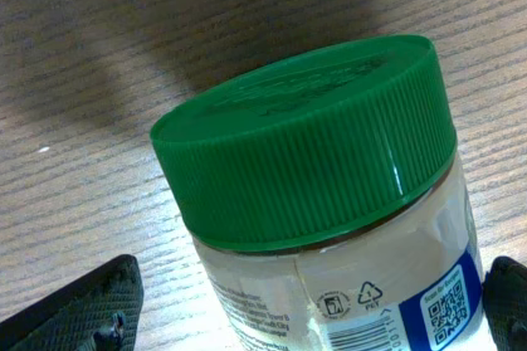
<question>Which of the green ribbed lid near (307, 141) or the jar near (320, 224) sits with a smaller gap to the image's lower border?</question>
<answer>the jar</answer>
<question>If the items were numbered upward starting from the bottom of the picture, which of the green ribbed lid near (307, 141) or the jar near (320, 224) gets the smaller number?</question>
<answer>the jar</answer>
